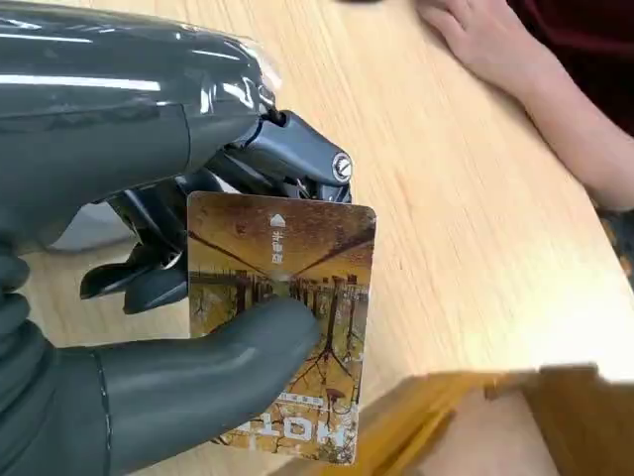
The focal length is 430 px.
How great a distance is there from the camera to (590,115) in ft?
1.708

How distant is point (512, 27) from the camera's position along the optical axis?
20.16 inches

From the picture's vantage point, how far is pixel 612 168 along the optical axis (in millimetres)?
531

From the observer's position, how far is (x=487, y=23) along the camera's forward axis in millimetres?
510

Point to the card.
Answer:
[281,249]
